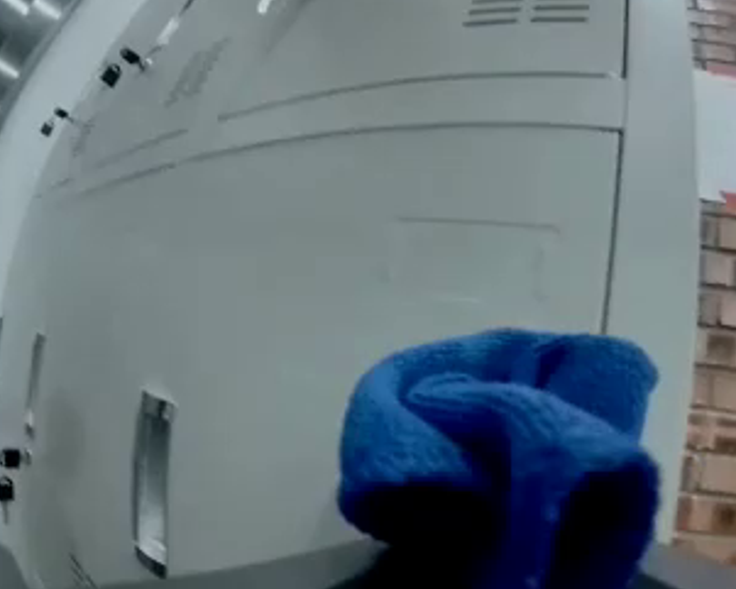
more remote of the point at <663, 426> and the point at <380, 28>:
The point at <380, 28>
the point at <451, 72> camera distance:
167 millimetres
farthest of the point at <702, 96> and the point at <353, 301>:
The point at <702, 96>
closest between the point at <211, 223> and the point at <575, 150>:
The point at <575, 150>
